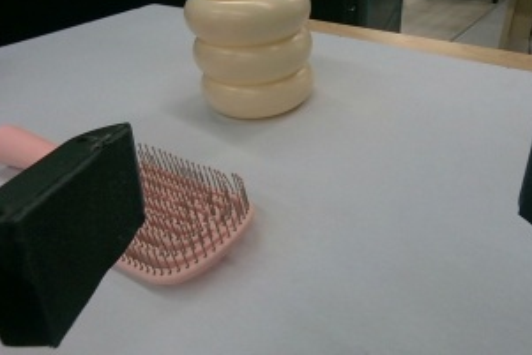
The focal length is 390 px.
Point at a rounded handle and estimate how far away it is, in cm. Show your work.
Location: (15, 145)
Opposite edges: (13, 166), (25, 129)
Size in pixels = √((25 − 13)² + (166 − 129)²) = 39 px
True size ≈ 2.8 cm
Depth = focal length × true size ÷ size in pixels = 390 × 2.8 ÷ 39 = 28.0 cm
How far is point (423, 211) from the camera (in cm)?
23.0
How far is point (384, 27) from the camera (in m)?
2.03
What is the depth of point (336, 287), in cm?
19.1
